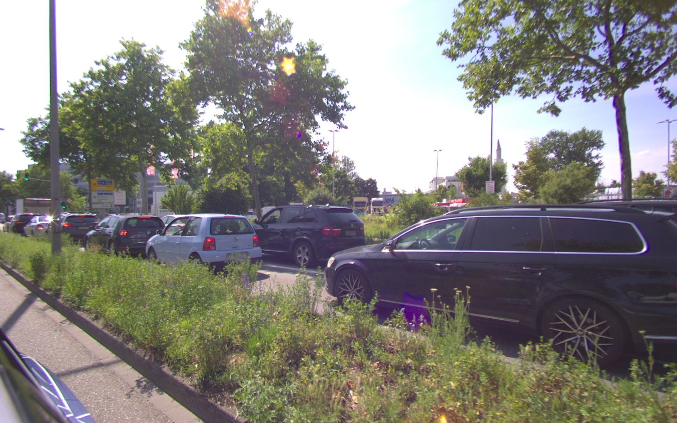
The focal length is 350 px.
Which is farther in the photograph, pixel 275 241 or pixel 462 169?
pixel 462 169

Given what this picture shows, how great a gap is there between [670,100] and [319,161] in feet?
42.6

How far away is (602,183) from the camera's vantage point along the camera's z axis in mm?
15281

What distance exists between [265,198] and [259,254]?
61.8 metres

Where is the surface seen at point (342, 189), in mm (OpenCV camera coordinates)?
(1498, -3094, 54749)

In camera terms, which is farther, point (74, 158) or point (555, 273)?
point (74, 158)

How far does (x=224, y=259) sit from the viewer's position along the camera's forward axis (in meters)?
7.59

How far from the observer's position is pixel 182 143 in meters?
26.2

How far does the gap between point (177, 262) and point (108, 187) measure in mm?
34210

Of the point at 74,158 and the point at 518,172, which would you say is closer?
the point at 518,172

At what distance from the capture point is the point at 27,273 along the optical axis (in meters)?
7.95

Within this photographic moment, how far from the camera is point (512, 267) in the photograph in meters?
3.56

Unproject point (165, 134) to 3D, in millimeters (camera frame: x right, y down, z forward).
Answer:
(-13179, -5793, 27656)

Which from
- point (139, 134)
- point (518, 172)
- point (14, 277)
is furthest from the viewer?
point (139, 134)

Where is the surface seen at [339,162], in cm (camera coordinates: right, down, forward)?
(34, -247, 1875)

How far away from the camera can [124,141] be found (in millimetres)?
27852

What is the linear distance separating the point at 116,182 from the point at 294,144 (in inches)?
1048

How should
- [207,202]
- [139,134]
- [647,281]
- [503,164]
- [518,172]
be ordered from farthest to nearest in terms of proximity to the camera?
1. [503,164]
2. [207,202]
3. [139,134]
4. [518,172]
5. [647,281]

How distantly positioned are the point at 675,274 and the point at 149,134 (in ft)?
93.7

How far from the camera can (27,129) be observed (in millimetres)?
34090

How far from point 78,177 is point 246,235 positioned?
38314 mm

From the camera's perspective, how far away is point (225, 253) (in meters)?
7.75

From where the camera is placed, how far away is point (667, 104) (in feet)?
29.8
